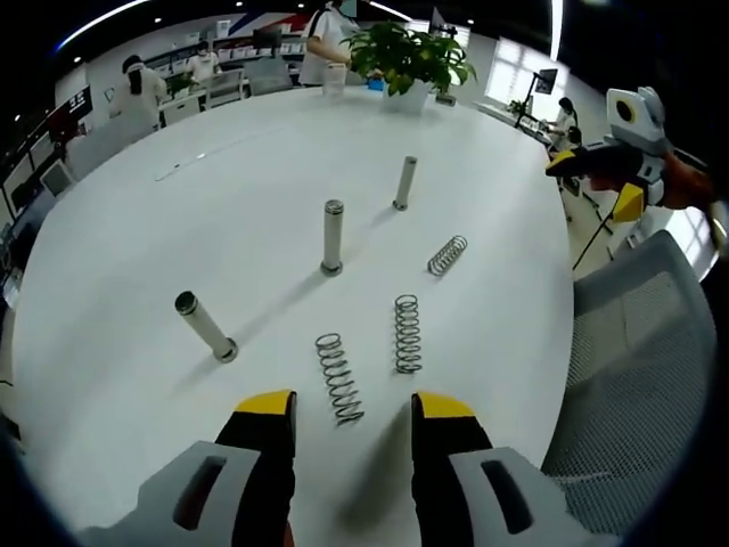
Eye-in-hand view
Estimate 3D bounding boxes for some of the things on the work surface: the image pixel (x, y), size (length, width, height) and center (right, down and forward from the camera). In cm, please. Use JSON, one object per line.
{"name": "metal cylindrical pin", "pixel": [187, 304], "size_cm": [1.5, 1.2, 5.8], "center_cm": [-8.1, 3.1, 10.6]}
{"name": "metal cylindrical pin", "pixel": [332, 266], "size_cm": [1.4, 0.9, 5.8], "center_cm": [-2.2, -2.1, 16.0]}

